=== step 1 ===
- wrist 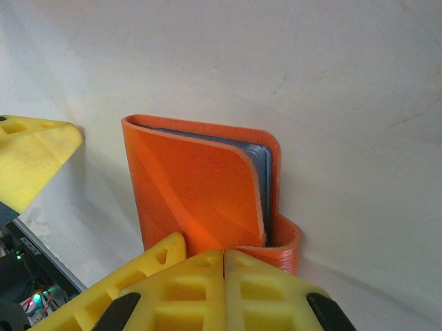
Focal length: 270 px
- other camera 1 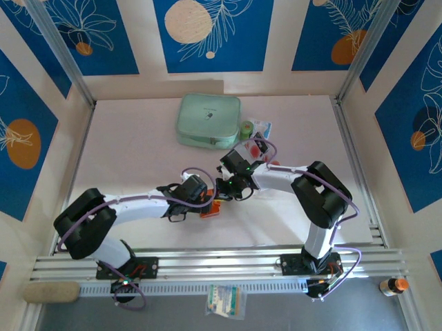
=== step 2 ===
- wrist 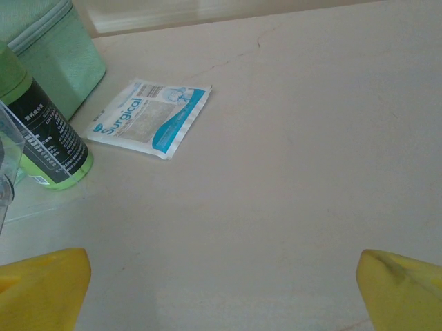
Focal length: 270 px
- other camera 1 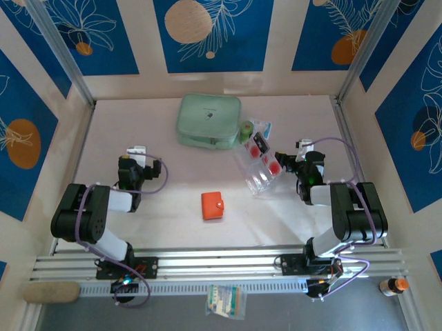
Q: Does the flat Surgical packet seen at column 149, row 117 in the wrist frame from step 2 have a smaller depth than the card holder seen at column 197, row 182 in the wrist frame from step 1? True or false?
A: False
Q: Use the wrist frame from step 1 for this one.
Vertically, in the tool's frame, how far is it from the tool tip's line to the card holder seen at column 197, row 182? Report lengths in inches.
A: Up by 1.0 inches
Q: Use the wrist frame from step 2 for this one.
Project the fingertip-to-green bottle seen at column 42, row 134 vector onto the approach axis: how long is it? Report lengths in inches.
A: 4.3 inches
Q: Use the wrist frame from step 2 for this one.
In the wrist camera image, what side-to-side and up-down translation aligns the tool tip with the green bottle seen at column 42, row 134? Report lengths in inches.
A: Left by 5.1 inches, up by 0.2 inches
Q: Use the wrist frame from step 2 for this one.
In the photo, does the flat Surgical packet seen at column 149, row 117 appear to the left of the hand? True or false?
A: True
